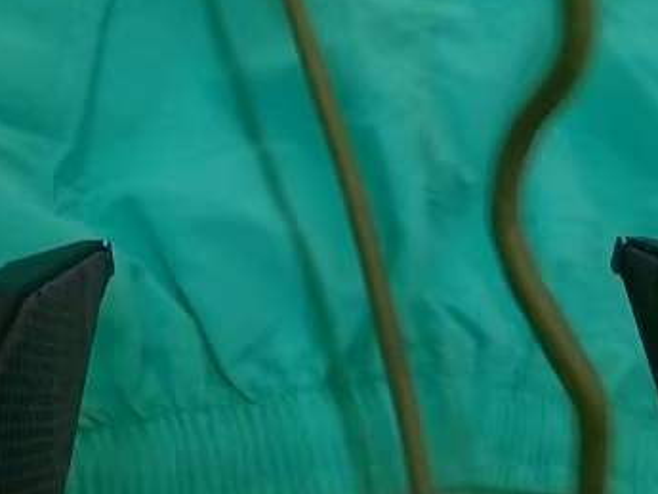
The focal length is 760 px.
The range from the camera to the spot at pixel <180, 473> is 5.7 inches.
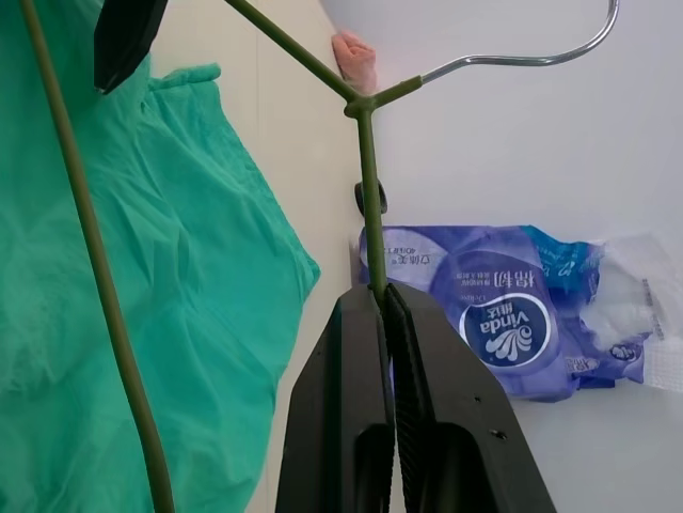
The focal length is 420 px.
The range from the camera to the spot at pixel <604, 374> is 21.2 inches.
